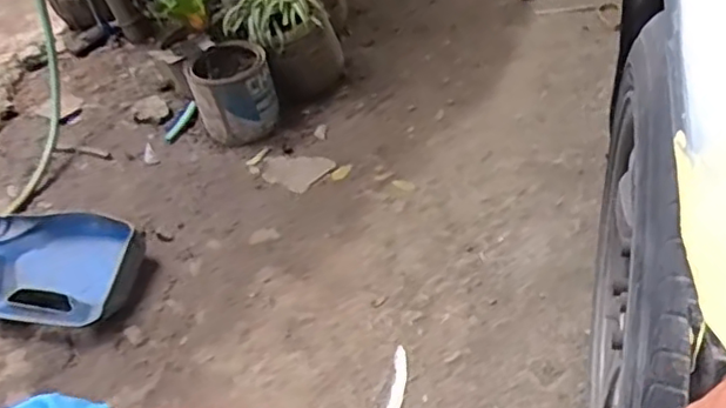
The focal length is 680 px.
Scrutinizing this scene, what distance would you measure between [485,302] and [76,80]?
1.183 m

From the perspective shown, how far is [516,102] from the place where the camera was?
1384 mm

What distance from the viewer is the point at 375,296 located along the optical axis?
1.087 m

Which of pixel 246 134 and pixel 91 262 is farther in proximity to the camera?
pixel 246 134

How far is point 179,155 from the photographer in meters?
1.456

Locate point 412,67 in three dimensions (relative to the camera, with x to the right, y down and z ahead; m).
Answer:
(0.117, -0.305, 1.546)

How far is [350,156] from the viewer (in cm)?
134.8

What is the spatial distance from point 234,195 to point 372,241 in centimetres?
29.8

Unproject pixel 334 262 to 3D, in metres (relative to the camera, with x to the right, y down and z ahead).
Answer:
(-0.045, 0.100, 1.159)

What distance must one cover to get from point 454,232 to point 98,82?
0.991 m

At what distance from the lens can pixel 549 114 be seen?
1.344 meters

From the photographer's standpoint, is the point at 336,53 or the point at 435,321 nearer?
the point at 435,321

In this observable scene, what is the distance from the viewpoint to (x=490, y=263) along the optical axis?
109.4cm

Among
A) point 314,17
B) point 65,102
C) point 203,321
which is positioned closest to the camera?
point 203,321

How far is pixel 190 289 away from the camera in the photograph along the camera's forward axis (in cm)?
118.3

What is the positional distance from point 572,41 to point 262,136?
28.39 inches

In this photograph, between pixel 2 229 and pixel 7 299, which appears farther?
pixel 2 229

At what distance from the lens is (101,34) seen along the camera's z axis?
5.926 ft

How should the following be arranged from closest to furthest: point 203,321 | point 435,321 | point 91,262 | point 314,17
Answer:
point 435,321, point 203,321, point 91,262, point 314,17

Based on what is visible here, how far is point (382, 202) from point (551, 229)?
1.021ft

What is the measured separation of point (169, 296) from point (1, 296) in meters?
0.265

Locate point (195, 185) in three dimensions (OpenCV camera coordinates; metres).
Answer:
(-0.320, -0.035, 1.391)

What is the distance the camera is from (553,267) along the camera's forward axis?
1072mm
